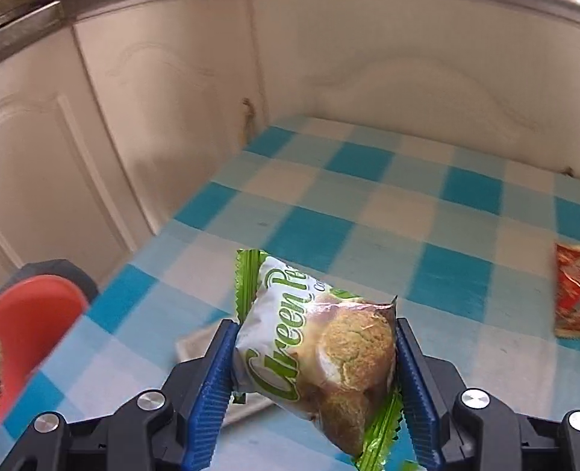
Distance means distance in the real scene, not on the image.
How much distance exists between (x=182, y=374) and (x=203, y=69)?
47.2 centimetres

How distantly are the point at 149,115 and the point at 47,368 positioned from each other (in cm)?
49.5

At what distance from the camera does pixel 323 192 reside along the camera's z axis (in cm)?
32.0

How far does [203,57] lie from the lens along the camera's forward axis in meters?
0.45

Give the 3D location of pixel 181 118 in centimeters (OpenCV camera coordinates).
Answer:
(-17.8, -18.8, 56.4)

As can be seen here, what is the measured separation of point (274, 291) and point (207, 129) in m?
0.49

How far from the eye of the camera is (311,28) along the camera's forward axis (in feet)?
1.17

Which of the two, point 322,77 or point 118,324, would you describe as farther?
point 322,77

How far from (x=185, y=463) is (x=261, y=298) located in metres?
0.06

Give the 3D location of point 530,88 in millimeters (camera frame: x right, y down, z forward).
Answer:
(227, -142, 279)

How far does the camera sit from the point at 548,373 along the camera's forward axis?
176 millimetres

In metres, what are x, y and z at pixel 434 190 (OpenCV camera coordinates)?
(0.127, -0.041, 0.309)

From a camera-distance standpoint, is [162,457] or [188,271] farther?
[188,271]

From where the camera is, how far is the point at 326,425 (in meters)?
0.09

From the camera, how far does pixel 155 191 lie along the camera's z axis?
768 millimetres

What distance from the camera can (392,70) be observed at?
34.7 cm

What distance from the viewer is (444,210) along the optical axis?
29.0 centimetres

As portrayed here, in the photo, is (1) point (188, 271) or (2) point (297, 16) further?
(2) point (297, 16)

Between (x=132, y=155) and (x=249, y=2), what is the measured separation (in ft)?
1.52

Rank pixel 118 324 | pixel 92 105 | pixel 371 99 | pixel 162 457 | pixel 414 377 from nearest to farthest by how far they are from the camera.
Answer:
pixel 162 457 < pixel 414 377 < pixel 118 324 < pixel 371 99 < pixel 92 105

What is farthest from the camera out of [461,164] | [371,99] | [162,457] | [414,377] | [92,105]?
[92,105]

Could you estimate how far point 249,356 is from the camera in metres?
0.10

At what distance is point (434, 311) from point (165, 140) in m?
0.55
